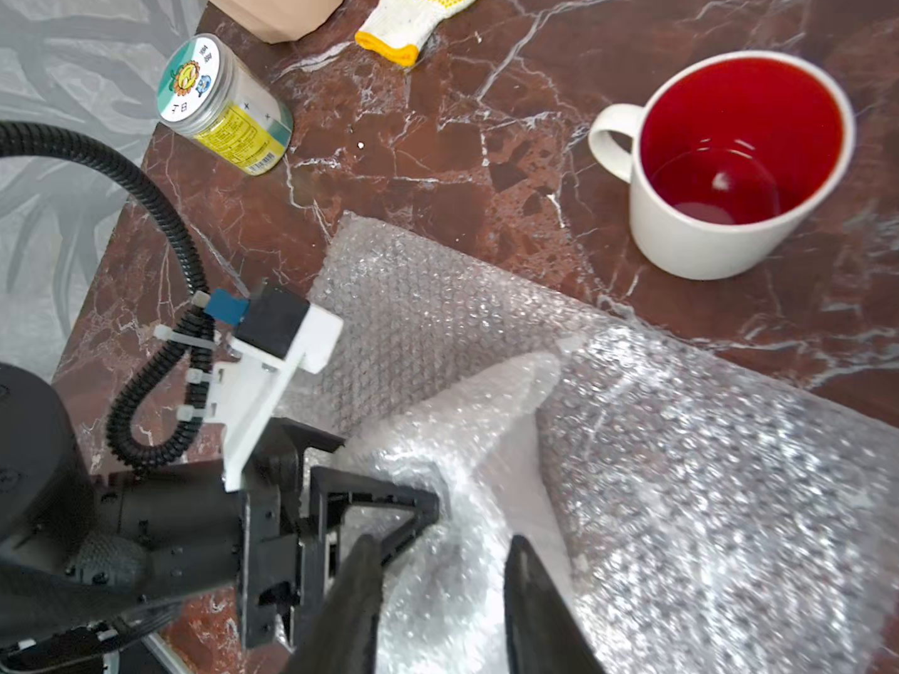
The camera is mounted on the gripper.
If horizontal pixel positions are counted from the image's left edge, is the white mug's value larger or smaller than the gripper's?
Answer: larger
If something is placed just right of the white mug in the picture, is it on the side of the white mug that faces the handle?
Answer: no
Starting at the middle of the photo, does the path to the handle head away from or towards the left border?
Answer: away from
